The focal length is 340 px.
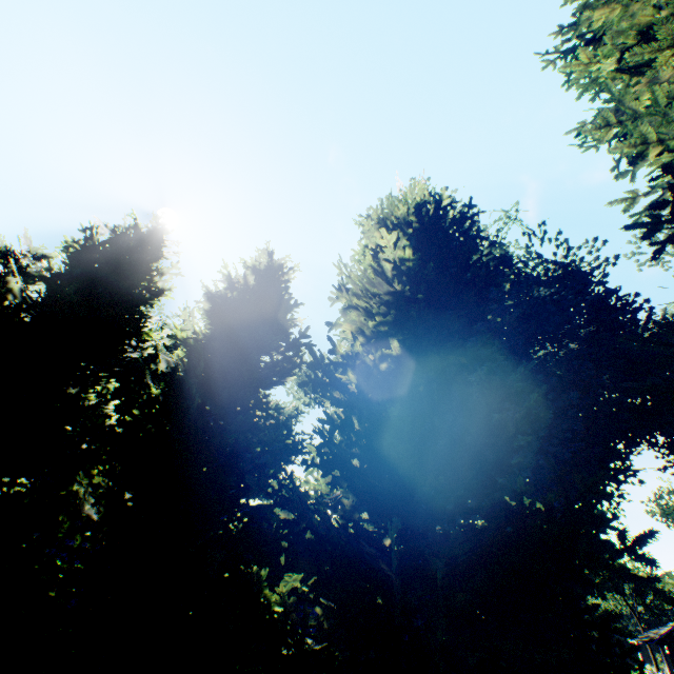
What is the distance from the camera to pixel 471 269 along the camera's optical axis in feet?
30.3

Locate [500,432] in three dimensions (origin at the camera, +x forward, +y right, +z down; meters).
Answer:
(5.91, 2.87, 1.67)

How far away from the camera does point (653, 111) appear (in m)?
6.20

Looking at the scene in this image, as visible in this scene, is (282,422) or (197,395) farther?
(282,422)

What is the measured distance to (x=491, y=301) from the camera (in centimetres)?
1025

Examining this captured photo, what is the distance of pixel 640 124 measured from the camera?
6.46 m

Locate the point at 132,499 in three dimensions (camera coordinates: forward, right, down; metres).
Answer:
(6.27, -3.81, 3.03)

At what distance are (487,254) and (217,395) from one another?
298 inches

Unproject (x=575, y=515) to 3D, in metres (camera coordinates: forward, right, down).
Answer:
(4.68, 3.31, 2.48)

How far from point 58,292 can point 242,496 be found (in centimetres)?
754

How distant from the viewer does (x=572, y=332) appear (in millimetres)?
20500

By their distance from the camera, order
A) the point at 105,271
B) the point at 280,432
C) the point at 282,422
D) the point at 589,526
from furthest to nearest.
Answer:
the point at 282,422 → the point at 105,271 → the point at 280,432 → the point at 589,526

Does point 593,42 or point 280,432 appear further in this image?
point 593,42

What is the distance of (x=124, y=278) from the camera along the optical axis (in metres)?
10.8

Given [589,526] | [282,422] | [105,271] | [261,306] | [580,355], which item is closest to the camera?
[589,526]

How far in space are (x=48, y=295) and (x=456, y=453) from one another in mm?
11718

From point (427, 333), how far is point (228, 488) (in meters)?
5.30

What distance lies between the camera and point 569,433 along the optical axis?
14.7 meters

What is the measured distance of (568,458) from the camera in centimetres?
1459

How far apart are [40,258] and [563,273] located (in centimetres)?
2715

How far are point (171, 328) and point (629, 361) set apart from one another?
1321 inches

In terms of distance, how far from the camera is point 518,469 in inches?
653

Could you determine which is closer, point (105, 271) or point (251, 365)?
point (251, 365)
